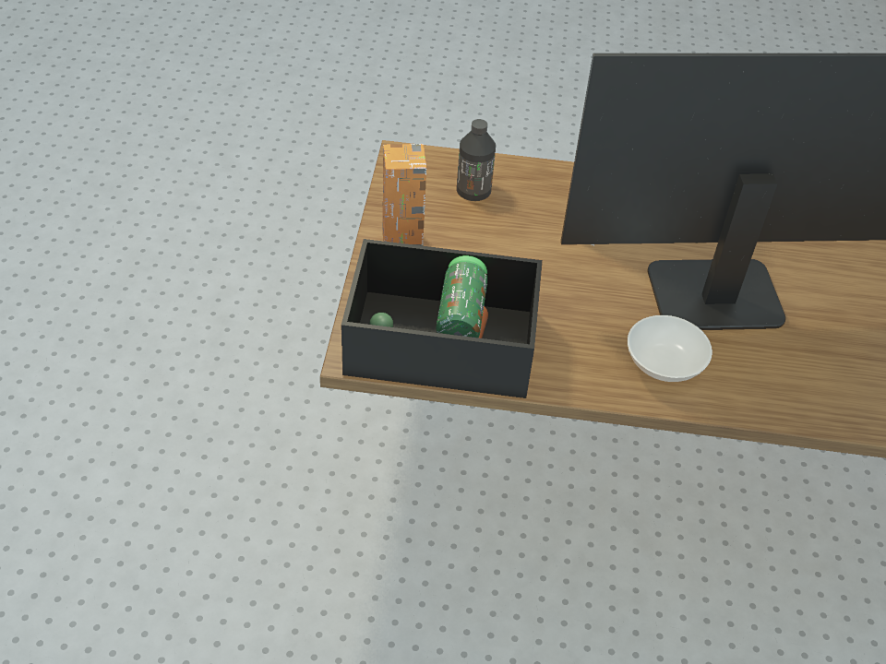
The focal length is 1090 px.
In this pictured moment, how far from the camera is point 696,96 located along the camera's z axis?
1612 mm

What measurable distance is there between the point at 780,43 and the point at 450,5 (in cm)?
115.0

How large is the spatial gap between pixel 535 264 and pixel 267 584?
93.4 centimetres

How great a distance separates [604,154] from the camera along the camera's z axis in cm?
168.0

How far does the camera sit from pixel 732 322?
1.881 m

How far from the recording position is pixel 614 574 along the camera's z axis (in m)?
2.308

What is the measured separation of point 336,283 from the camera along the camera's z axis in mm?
2861

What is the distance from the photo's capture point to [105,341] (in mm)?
2684

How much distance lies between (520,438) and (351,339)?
3.049ft

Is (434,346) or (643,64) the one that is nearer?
(643,64)

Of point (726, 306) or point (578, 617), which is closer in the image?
point (726, 306)

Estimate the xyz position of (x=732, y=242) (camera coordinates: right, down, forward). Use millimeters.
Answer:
(478, -149, 1801)

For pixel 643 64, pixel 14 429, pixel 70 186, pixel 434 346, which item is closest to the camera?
pixel 643 64

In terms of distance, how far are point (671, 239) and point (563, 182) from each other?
0.371 m

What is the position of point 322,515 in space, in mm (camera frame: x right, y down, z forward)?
(-262, 399, 2373)

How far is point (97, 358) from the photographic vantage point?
264.6cm

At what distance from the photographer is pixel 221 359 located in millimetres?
2663
